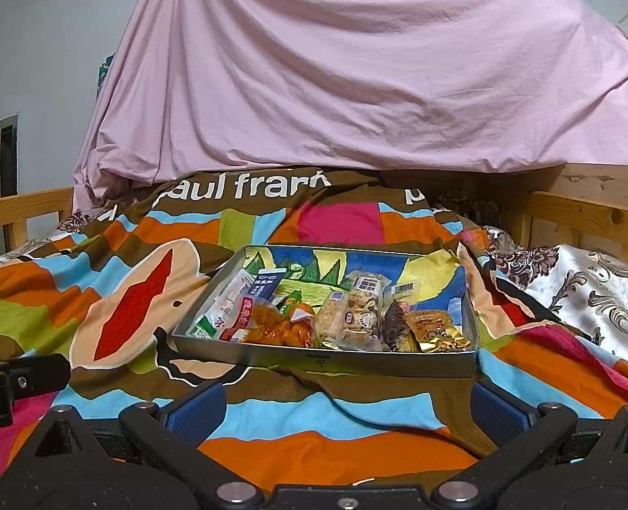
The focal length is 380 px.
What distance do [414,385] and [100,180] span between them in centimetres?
86.7

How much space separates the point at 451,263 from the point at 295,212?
0.28m

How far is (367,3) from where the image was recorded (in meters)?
0.74

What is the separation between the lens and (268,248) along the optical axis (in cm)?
62.7

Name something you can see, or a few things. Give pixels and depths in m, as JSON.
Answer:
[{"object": "shallow metal tin", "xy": [322, 360], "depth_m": 0.380}, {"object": "snacks", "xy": [350, 318], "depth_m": 0.393}, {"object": "gold wrapper", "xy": [440, 336], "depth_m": 0.386}, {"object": "orange pack", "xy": [282, 329], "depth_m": 0.413}]

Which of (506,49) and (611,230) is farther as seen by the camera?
(506,49)

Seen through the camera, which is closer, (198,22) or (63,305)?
(63,305)

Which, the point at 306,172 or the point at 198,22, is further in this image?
the point at 198,22

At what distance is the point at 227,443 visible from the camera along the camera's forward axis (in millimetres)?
265

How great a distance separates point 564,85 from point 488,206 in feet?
1.21

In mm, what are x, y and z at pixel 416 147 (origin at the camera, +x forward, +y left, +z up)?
(734, -206, 224)

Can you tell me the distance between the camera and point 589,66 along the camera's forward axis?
1.868ft

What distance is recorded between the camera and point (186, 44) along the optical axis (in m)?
0.94

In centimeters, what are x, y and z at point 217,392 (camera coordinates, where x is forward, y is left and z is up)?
(12.1, 3.4, -4.6)

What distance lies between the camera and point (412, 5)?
2.293ft

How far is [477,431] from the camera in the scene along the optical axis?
24.5 cm

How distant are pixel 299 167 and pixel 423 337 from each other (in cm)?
51.8

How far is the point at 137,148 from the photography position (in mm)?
891
